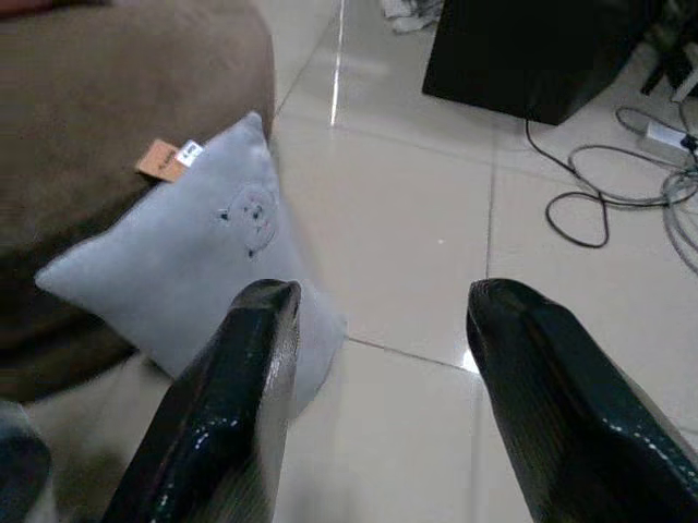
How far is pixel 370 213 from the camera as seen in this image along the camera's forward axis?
3.043 feet

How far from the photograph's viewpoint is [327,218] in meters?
0.91

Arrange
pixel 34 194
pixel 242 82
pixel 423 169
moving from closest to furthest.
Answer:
1. pixel 34 194
2. pixel 242 82
3. pixel 423 169

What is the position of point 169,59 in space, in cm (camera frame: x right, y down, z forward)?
(-21.4, -23.8, 53.3)

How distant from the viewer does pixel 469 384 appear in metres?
0.73

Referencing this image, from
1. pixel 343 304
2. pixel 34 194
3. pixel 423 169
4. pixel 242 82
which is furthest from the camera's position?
pixel 423 169

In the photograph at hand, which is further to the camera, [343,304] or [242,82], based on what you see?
[343,304]

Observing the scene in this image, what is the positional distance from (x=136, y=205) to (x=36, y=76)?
0.17 m

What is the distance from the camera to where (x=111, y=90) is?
48.2cm

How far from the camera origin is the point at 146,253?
42.1 cm

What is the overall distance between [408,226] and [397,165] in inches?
7.04

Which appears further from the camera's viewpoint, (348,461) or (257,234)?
(348,461)

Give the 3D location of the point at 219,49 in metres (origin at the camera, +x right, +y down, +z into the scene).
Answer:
(-0.166, -0.271, 0.578)

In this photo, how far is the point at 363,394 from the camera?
2.325ft

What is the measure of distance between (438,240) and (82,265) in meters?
0.66

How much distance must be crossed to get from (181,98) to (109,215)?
15.8 centimetres

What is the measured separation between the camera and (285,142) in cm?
103.1

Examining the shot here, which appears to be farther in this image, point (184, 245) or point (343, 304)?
point (343, 304)

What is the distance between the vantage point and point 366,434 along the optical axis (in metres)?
0.67

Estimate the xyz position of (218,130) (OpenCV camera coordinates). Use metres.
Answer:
(-0.157, -0.155, 0.540)

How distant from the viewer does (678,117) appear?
1.23m

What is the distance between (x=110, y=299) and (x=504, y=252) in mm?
724

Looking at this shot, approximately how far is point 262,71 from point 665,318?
840 mm
